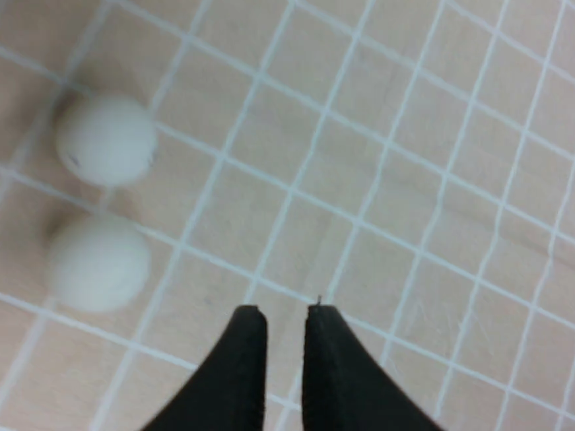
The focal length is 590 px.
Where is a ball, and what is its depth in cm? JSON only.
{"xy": [100, 257], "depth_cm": 21.4}
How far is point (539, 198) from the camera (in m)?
0.332
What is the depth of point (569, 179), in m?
0.342
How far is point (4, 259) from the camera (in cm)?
23.6
